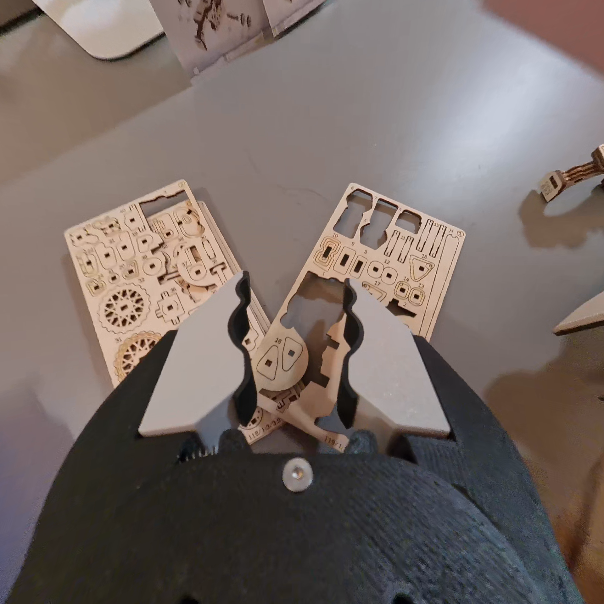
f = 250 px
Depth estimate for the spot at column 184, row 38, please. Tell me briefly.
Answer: The spot at column 184, row 38 lies at roughly 0.21 m from the camera.
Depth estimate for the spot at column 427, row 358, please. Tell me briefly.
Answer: The spot at column 427, row 358 lies at roughly 0.08 m from the camera.
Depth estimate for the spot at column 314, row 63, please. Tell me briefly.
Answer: The spot at column 314, row 63 lies at roughly 0.23 m from the camera.
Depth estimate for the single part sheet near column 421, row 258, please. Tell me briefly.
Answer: The single part sheet near column 421, row 258 lies at roughly 0.17 m from the camera.
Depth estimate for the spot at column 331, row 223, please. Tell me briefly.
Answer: The spot at column 331, row 223 lies at roughly 0.18 m from the camera.
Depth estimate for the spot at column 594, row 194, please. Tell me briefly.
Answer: The spot at column 594, row 194 lies at roughly 0.19 m from the camera.
